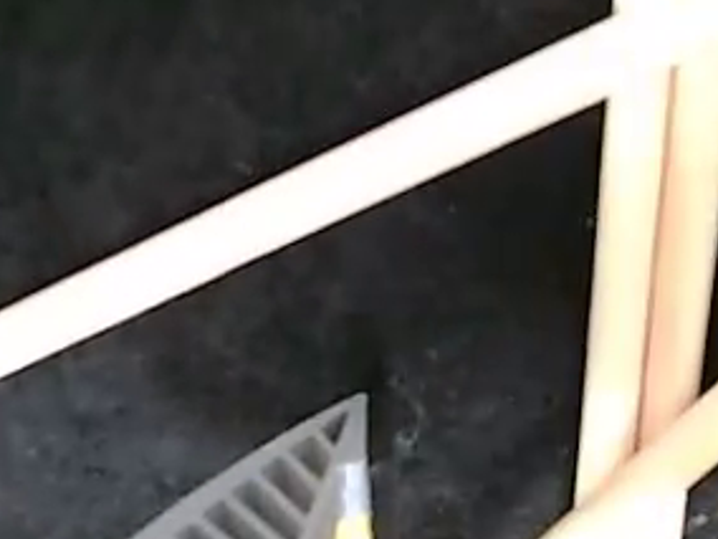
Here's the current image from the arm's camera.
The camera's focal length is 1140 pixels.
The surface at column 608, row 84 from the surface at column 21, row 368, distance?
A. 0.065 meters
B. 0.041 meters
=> A. 0.065 meters
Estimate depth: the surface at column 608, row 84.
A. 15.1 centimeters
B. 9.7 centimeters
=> B. 9.7 centimeters
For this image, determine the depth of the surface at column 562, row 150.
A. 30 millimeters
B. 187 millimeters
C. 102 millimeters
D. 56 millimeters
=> C. 102 millimeters
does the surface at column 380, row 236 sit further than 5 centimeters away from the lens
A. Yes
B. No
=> A. Yes
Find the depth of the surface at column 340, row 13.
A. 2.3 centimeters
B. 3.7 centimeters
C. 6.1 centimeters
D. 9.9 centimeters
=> D. 9.9 centimeters
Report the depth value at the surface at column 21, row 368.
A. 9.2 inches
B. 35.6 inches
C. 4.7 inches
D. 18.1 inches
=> C. 4.7 inches
